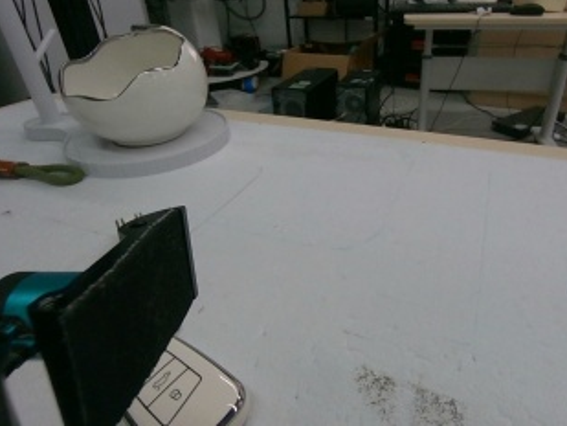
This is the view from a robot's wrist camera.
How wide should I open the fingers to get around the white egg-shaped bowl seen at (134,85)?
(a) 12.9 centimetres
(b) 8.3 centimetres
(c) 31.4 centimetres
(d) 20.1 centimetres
a
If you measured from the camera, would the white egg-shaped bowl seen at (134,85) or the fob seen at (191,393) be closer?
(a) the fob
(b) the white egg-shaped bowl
a
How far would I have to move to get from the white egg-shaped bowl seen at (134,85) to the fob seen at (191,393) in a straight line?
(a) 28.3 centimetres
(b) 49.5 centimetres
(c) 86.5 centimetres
a
